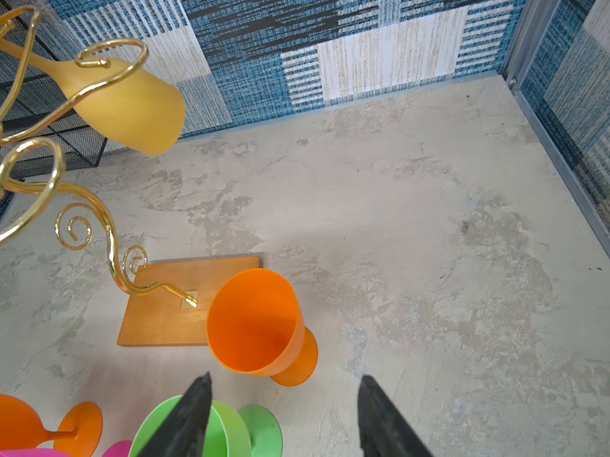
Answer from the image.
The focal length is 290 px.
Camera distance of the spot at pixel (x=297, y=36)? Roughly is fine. About 21 inches.
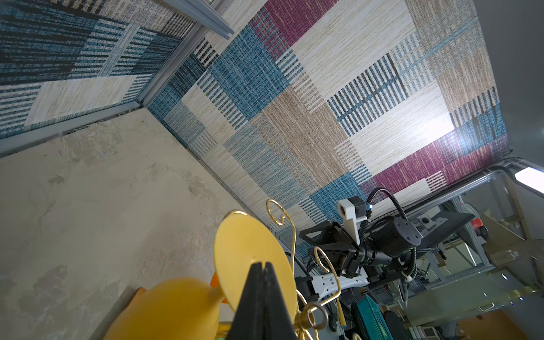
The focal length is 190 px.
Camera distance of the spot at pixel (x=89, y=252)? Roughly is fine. About 13 inches.
